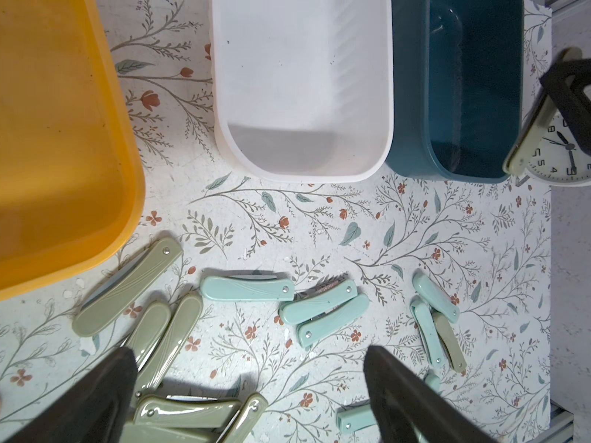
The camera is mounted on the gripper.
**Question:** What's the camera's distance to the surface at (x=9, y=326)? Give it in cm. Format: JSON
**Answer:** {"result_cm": 15.5}

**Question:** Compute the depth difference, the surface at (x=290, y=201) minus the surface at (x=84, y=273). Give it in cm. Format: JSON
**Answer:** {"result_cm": 8.5}

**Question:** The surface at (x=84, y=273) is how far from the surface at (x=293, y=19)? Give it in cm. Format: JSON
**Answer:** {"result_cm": 29.4}

